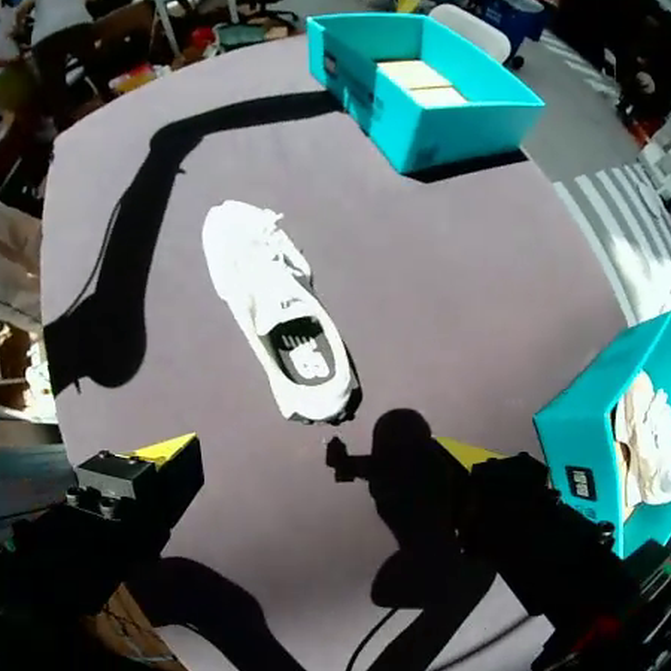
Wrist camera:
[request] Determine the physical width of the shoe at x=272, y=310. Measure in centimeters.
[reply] 7.8 centimeters.
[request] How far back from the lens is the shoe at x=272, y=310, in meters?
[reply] 0.278 meters.
